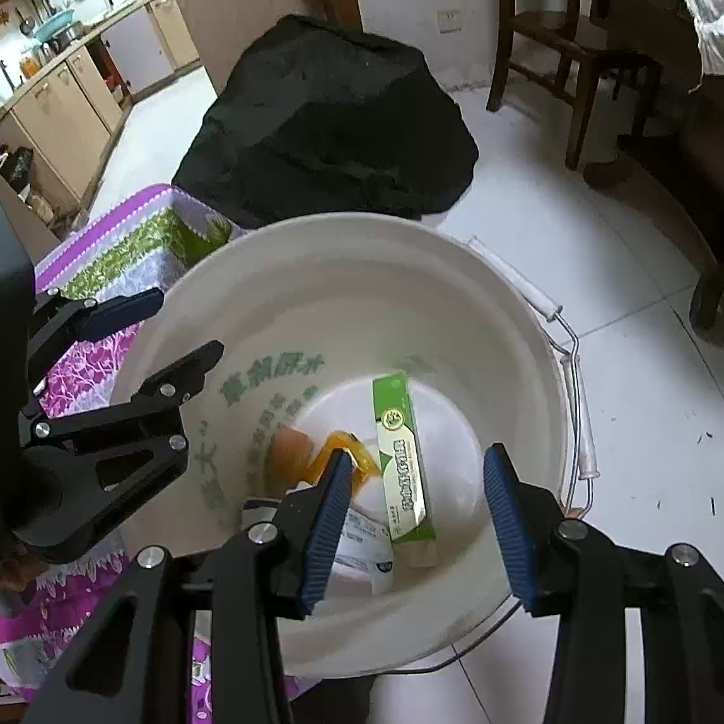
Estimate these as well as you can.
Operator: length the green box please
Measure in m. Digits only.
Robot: 0.156
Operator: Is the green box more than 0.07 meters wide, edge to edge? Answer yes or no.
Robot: No.
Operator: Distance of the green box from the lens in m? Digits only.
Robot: 0.335
